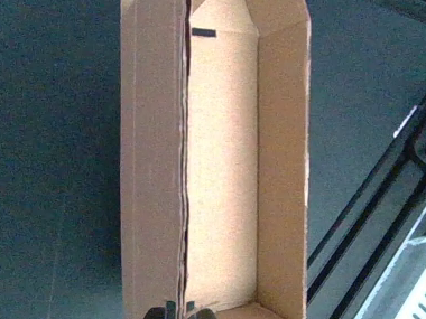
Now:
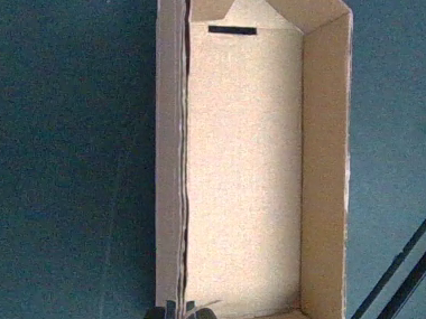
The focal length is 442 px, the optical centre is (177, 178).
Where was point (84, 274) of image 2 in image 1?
[33, 292]
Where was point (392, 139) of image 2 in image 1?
hidden
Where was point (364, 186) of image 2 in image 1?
hidden
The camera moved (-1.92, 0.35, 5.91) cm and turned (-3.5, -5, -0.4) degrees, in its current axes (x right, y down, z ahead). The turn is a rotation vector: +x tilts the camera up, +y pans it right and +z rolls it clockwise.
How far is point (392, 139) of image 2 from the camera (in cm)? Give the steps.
Same point in image 1: hidden, so can't triangulate
Depth by eye ≈ 30.1 cm
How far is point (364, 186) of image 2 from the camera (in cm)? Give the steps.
Same point in image 1: hidden, so can't triangulate
Depth by eye ≈ 29.3 cm
